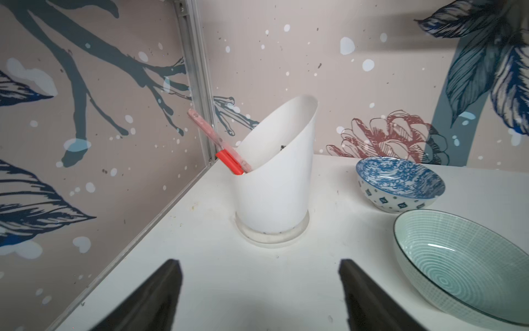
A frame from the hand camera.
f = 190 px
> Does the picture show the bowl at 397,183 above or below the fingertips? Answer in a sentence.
The bowl at 397,183 appears above the fingertips in the picture.
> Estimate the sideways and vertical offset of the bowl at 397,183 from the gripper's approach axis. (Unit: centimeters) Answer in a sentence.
Aligning the claw with the bowl at 397,183 in the tool frame takes 24.8 cm to the right and 9.7 cm down.
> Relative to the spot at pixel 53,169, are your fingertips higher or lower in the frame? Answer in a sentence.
In the frame, the fingertips appear lower than the spot at pixel 53,169.
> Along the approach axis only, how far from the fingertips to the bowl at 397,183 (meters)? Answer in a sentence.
To be level with the bowl at 397,183, the gripper must still advance 0.222 m.
